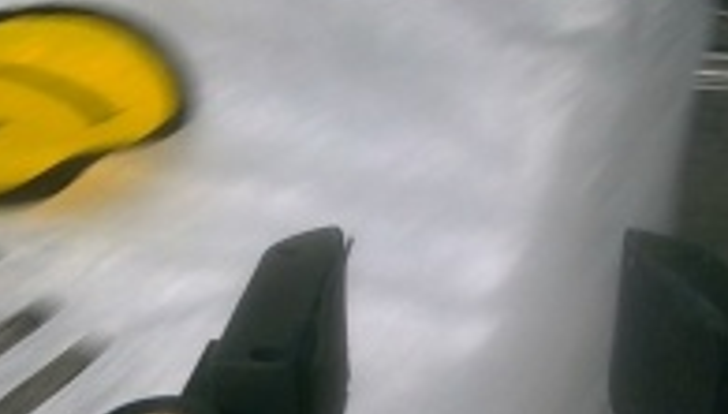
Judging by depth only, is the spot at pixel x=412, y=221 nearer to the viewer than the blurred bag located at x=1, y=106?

yes

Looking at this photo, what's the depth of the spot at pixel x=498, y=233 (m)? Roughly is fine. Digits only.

0.18

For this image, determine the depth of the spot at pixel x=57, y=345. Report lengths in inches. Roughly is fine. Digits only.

7

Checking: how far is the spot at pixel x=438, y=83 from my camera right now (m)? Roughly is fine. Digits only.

0.21

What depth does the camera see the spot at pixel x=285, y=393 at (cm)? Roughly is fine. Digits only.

8

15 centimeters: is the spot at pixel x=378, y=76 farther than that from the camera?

yes

